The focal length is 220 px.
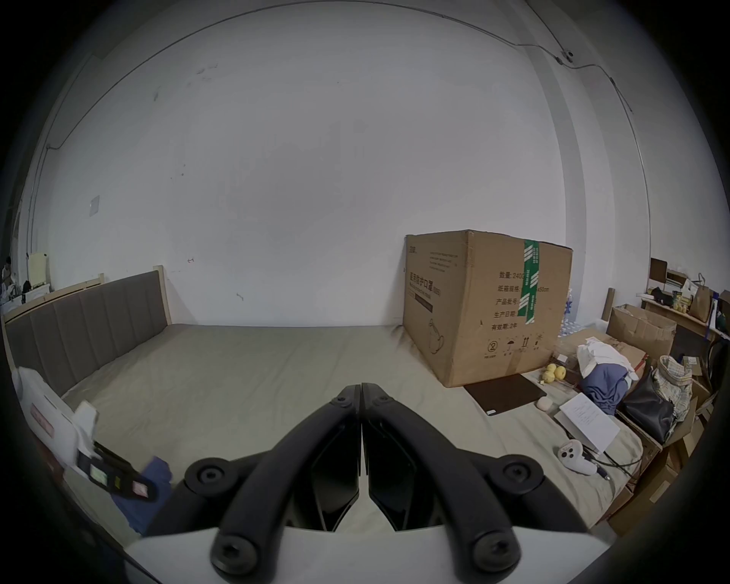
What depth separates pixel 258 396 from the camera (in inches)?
21.91

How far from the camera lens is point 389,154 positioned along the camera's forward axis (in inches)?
39.44

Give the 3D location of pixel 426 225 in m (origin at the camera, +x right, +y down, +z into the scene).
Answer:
(0.334, -0.368, 1.112)

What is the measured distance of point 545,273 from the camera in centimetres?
57.6

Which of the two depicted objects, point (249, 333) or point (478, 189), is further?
point (478, 189)

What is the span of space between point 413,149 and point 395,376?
113.3 cm

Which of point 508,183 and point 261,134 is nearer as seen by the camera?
point 261,134

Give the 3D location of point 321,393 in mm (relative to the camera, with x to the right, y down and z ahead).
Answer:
(-133, 305, 602)

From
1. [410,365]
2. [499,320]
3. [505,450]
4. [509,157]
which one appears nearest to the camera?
[505,450]

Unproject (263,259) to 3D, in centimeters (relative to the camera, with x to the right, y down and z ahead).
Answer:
(-53.9, -17.6, 106.0)

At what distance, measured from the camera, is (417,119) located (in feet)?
3.14

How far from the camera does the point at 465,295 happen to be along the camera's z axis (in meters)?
0.57

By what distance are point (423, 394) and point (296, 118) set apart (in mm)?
1419

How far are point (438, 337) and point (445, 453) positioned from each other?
71.8 cm

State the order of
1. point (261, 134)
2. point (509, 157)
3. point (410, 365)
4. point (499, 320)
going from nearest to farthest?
point (499, 320) → point (410, 365) → point (261, 134) → point (509, 157)

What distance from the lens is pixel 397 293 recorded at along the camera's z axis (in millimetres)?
1185

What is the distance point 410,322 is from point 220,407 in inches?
35.36

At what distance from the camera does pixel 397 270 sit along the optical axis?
3.791 feet

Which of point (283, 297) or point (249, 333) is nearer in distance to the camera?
point (249, 333)

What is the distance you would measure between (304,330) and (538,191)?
71.12 inches

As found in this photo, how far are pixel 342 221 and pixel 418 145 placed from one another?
24.29 inches

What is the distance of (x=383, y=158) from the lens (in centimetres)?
100.6

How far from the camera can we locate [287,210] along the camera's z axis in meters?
1.02
